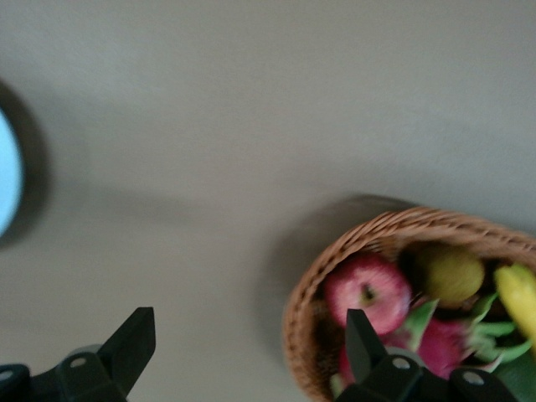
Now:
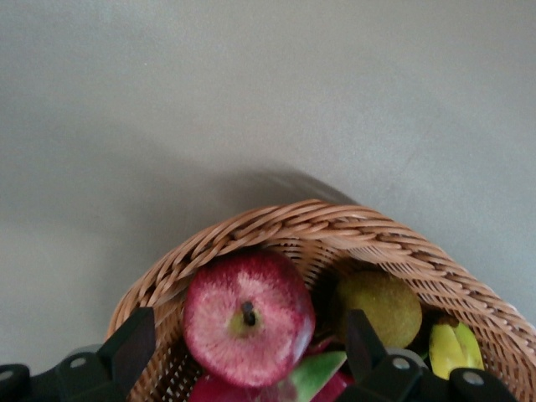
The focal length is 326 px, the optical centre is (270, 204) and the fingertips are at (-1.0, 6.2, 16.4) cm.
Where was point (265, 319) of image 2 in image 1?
[378, 292]
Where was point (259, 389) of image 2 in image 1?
[386, 337]
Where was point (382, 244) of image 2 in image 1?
[435, 227]
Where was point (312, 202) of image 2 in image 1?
[384, 214]
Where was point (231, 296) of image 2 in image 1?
[354, 284]
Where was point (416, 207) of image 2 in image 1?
[453, 191]
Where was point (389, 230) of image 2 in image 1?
[438, 217]
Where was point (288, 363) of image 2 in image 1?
[401, 315]
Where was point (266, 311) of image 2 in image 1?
[378, 288]
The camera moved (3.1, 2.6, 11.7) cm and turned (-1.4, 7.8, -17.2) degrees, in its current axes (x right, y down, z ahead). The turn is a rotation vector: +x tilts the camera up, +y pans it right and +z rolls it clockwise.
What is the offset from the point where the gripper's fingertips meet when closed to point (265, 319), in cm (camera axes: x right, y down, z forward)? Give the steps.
In image 1: (378, 292)
Lens distortion: small
Without the rotation = (378, 292) rotated by (1.4, -7.8, 17.2) degrees = (303, 302)
Shift in x = 303 − 265 = 38 px
Pixels from centre = 303 − 270 = 33 px
Depth = (focal length × move right − pixels from centre × move ahead) ÷ shift = (326 × 3.1 − 33 × 11.7) ÷ 38 = (1010.6 − 386.1) ÷ 38 = 624.5 ÷ 38 = 16.4 cm
Right of the camera = (x − centre x) × depth ÷ focal length = (265 − 270) × 16.4 ÷ 326 = -0.3 cm
Down from the camera = (y − centre y) × depth ÷ focal length = (319 − 204) × 16.4 ÷ 326 = 5.8 cm
From the fingertips = (right, down, depth) − fingertips = (-0.3, 5.8, 16.4) − (-1.0, 6.2, 16.4) = (0.7, -0.4, 0.0) cm
Between the fingers? yes
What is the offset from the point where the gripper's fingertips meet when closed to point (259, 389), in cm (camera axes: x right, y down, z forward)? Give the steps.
In image 1: (386, 337)
Lens distortion: small
Without the rotation = (386, 337) rotated by (1.4, -7.8, 17.2) degrees = (297, 345)
Shift in y = 345 − 389 = -44 px
Pixels from centre = 345 − 204 = 141 px
Depth = (focal length × move down − pixels from centre × move ahead) ÷ shift = (326 × 2.6 − 141 × 11.7) ÷ (-44) = (847.6 − 1649.7) ÷ (-44) = -802.1 ÷ (-44) = 18.2 cm
Right of the camera ≈ -0.6 cm
Down from the camera ≈ 10.5 cm
From the fingertips = (right, down, depth) − fingertips = (-0.6, 10.5, 18.2) − (-1.0, 6.2, 16.4) = (0.4, 4.3, 1.8) cm
Between the fingers? no
